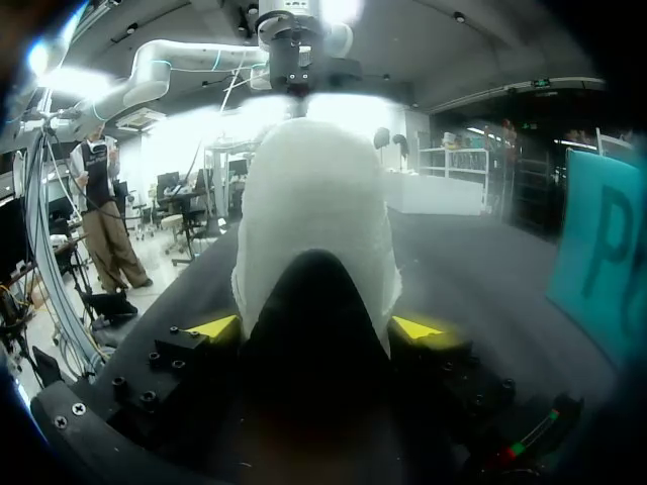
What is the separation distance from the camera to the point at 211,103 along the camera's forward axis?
11.581 feet

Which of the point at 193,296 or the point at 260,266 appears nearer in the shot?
the point at 260,266

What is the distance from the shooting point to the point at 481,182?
103.28 inches

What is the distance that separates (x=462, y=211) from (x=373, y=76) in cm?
524.7

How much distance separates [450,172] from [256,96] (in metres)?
4.273

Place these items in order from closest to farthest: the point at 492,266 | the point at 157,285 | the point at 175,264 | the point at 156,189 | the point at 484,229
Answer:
the point at 492,266 → the point at 484,229 → the point at 157,285 → the point at 175,264 → the point at 156,189

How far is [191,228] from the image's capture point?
2.136 metres

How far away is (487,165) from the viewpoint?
2.361 metres

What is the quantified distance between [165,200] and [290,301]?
7.352ft

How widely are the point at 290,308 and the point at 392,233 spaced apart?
0.976ft

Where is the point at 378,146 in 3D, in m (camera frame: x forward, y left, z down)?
(4.324, -1.391, -2.239)

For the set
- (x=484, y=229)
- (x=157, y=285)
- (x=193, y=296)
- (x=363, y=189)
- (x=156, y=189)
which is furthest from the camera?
(x=156, y=189)

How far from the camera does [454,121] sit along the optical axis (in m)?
3.676

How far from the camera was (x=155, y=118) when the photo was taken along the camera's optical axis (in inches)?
122.40

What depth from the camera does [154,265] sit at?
1.996m

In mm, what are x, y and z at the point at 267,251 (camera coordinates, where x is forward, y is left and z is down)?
(79, 19, 2)

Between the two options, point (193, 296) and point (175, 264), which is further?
point (175, 264)

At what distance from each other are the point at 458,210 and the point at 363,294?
0.577 meters

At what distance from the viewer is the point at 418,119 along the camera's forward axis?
4.300 m

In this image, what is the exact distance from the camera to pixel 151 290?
58.61 inches

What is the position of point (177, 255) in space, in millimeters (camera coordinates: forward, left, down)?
(2265, 1745, 126)

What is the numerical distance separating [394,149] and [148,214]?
588.7 cm

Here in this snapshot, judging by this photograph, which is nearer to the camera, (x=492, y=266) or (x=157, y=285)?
(x=492, y=266)
